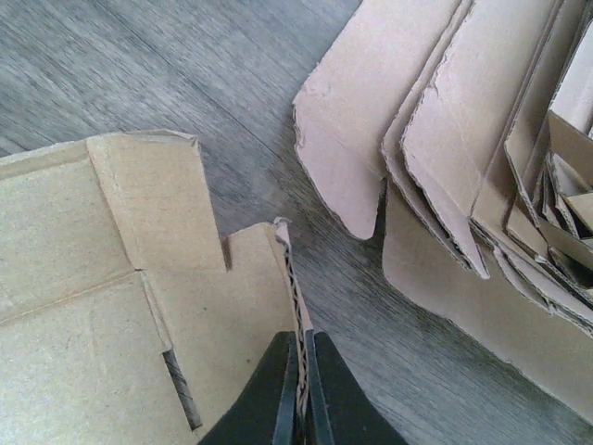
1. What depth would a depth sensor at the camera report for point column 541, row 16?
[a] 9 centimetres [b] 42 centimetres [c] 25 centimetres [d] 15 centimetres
c
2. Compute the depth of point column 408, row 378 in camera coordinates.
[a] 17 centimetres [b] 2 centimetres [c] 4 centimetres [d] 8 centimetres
a
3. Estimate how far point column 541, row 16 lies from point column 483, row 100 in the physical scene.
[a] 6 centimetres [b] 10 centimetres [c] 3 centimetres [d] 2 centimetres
b
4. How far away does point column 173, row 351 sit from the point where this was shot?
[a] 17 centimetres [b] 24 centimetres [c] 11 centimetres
c
